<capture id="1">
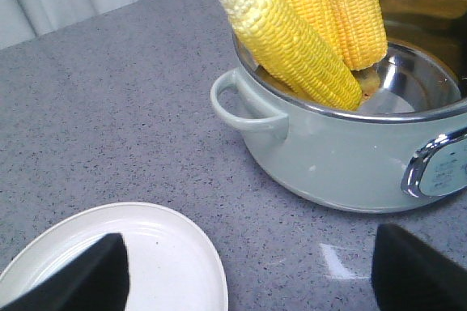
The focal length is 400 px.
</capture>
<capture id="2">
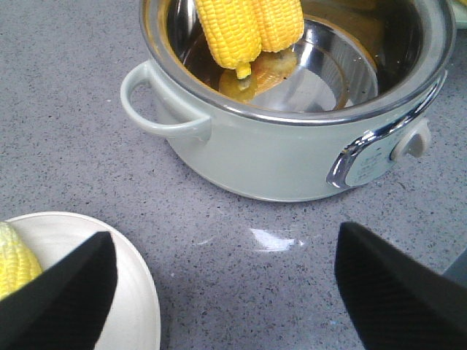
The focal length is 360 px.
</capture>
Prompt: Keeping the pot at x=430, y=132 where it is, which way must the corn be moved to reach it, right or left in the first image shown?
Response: right

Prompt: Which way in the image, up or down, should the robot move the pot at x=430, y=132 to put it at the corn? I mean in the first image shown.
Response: up

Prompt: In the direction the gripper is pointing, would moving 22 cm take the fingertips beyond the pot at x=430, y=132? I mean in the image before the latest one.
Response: yes

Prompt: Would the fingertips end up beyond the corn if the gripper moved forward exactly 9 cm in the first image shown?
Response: no

